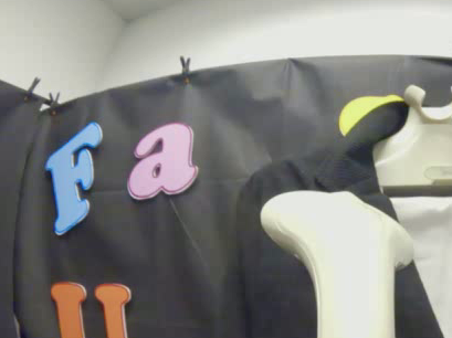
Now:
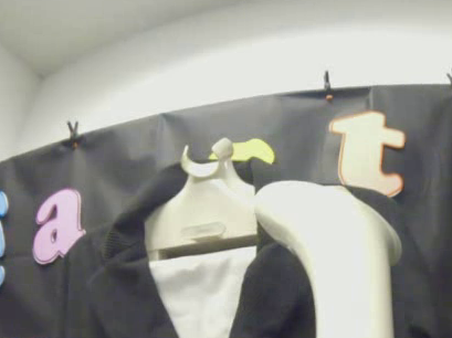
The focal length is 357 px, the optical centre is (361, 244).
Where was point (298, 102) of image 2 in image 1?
[434, 66]
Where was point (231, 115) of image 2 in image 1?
[366, 69]
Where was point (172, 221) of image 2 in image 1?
[402, 159]
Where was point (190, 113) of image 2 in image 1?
[322, 61]
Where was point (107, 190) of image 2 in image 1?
[225, 128]
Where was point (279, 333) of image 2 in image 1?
out of view
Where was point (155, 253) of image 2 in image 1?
[381, 189]
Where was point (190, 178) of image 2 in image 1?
[415, 119]
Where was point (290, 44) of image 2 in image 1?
[418, 10]
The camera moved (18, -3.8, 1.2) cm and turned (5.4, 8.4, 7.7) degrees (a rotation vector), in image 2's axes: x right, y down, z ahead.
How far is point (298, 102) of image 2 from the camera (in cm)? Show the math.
Match in image 1: (434, 66)
Lens distortion: too large to triangulate
Depth: about 92.3 cm
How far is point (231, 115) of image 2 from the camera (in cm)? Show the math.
Match in image 1: (366, 69)
Lens distortion: too large to triangulate
Depth: about 87.0 cm
